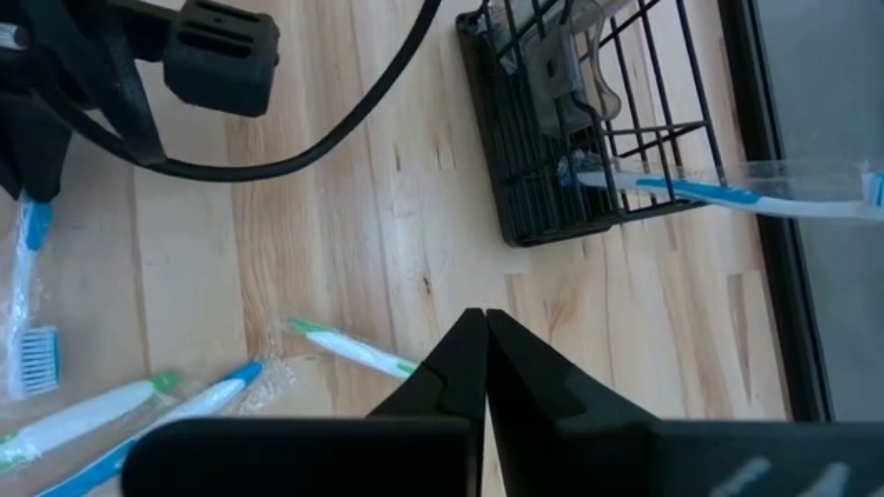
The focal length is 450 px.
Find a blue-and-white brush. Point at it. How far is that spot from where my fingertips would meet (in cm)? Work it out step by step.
Where the fingertips would meet: pixel (486, 327), depth ≈ 10.9 cm
Blue-and-white brush: pixel (32, 343), depth ≈ 20.2 cm
Forward = object depth − fingertip depth = 20.2 − 10.9 = 9.3 cm
Right of the fingertips ≈ -19.6 cm
Down from the fingertips ≈ 2.3 cm
Distance = √(forward² + right² + down²) = √(9.3² + (-19.6)² + 2.3²) = 21.8 cm
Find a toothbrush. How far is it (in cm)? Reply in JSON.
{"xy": [218, 394], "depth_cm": 21.9}
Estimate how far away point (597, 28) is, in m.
0.21
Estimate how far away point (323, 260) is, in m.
0.25
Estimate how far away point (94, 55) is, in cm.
14.1
